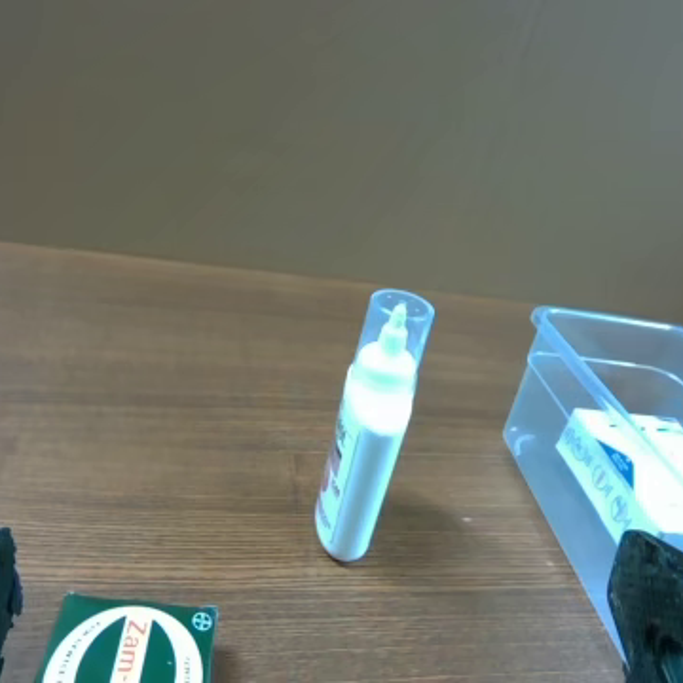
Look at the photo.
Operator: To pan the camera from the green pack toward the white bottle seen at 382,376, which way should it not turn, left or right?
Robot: left
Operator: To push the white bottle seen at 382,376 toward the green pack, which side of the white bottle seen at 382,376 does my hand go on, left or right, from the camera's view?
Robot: right
